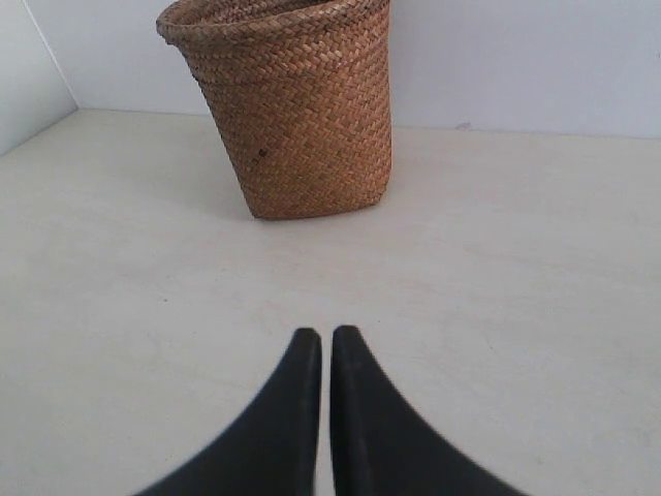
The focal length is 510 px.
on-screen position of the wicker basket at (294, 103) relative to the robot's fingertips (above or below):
above
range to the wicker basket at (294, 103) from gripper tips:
41.1 cm
